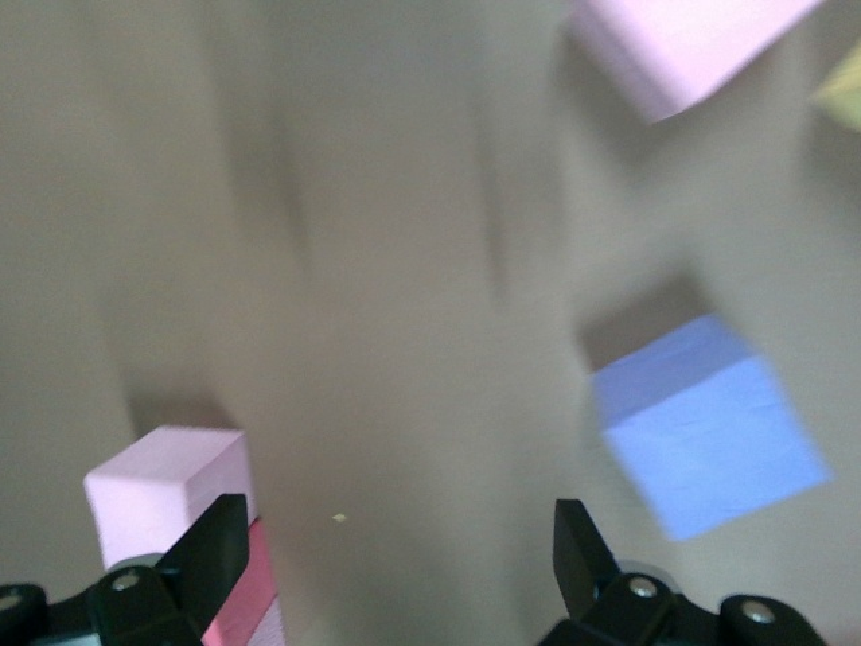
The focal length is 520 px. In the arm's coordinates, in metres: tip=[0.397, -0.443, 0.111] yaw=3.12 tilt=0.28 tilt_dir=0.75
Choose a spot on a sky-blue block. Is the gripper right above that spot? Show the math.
Sky-blue block: pixel (704, 431)
Spot straight below the gripper: (459, 384)
Gap right in the image ≈ 0.103 m
Gap up in the image ≈ 0.011 m (as if seen from straight overhead; perspective puts the point's pixel below the landing spot)
Image right, in the arm's axes = (cos(yaw), sin(yaw)) = (cos(3.12), sin(3.12)) = (-1.000, 0.022)
Image up, in the arm's axes = (-sin(yaw), cos(yaw)) = (-0.022, -1.000)
Move = gap right × image right + gap up × image up = 0.103 × (-1.000, 0.022) + 0.011 × (-0.022, -1.000) = (-0.103, -0.009) m
Goal = tip + move = (0.397, -0.443) + (-0.103, -0.009) = (0.294, -0.452) m
Distance to move = √((-0.103)² + (-0.009)²) = 0.103 m
Lined up (within 0.02 m)? 0.103 ≥ 0.02, so no
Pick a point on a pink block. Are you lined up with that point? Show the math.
Pink block: pixel (148, 494)
Spot straight below the gripper: (459, 384)
Gap right in the image ≈ -0.154 m
Gap up in the image ≈ -0.048 m
Image right, in the arm's axes = (cos(yaw), sin(yaw)) = (cos(3.12), sin(3.12)) = (-1.000, 0.022)
Image up, in the arm's axes = (-sin(yaw), cos(yaw)) = (-0.022, -1.000)
Move = gap right × image right + gap up × image up = -0.154 × (-1.000, 0.022) + (-0.048) × (-0.022, -1.000) = (0.155, 0.045) m
Goal = tip + move = (0.397, -0.443) + (0.155, 0.045) = (0.552, -0.398) m
Distance to move = √(0.155² + 0.045²) = 0.161 m
Lined up (within 0.02 m)? 0.161 ≥ 0.02, so no
